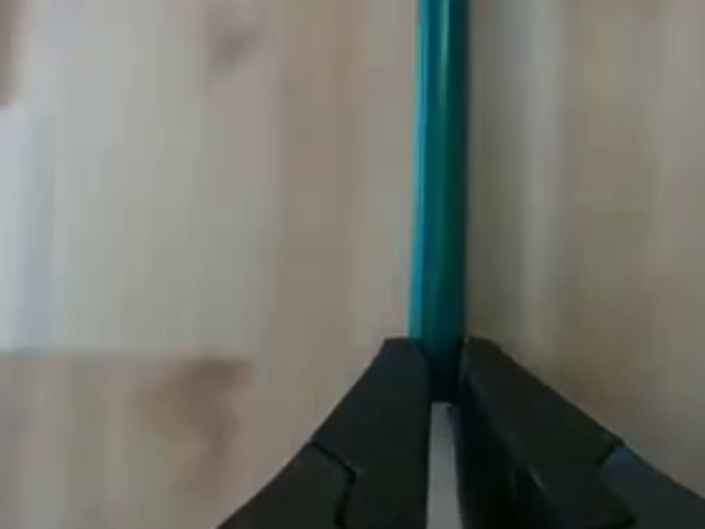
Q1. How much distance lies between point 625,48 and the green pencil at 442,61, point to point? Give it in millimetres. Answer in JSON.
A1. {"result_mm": 23}

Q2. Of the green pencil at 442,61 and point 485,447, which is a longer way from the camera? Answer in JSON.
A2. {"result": "green pencil at 442,61"}

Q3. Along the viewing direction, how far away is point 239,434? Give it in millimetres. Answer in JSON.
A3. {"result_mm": 106}

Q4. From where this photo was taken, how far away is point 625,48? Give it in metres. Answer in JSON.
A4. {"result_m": 0.10}

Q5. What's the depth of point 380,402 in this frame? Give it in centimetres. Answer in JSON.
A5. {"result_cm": 8}

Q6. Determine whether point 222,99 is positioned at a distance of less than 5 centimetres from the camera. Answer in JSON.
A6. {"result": false}

